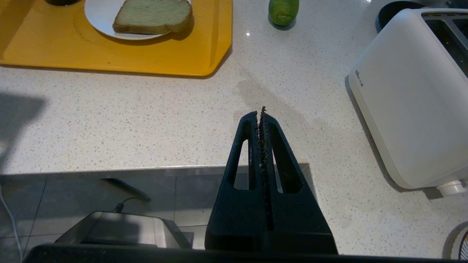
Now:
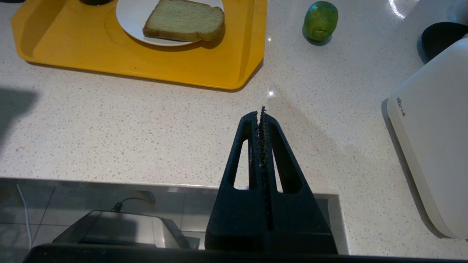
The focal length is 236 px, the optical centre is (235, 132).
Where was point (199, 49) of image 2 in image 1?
[169, 41]
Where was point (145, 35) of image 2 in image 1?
[116, 31]
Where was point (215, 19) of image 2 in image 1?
[182, 11]
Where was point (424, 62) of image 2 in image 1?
hidden
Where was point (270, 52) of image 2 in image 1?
[238, 39]
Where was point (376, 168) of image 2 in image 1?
[342, 137]
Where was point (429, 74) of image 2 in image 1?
[378, 45]
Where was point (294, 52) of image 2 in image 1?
[261, 38]
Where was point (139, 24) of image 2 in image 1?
[108, 21]
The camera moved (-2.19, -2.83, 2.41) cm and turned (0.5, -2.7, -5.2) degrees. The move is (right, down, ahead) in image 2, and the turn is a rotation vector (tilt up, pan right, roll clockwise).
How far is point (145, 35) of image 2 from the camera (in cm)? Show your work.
Match in image 1: (116, 31)
Lens distortion: small
Corrected for the turn = (116, 31) rotated by (-0.5, 2.7, 5.2) degrees = (139, 26)
Parallax in y = 26 - 35 = -9 px, too small to triangulate
Depth by eye ~ 41.9 cm
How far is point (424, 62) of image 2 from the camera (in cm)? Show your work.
Match in image 1: hidden, so can't triangulate
Depth by eye ~ 48.7 cm
